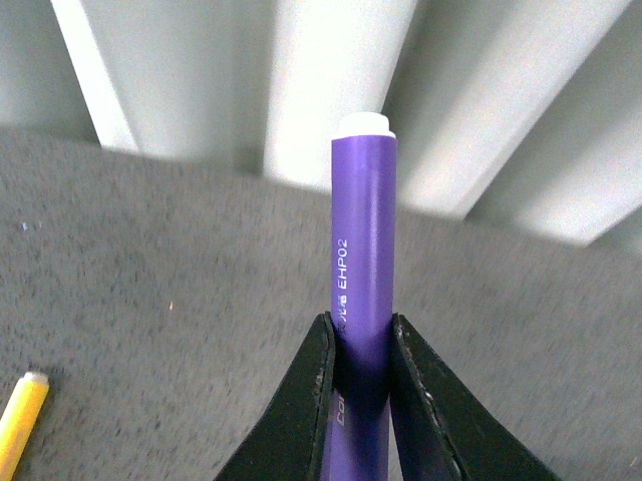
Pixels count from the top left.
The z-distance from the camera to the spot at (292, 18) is 227 mm.
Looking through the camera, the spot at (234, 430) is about 233 mm away.
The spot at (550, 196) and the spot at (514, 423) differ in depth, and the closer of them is the spot at (514, 423).
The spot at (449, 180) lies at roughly 315 mm from the camera.
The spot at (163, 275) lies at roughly 282 mm from the camera.
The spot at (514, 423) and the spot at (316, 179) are 230 mm apart.
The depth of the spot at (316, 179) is 334 mm.
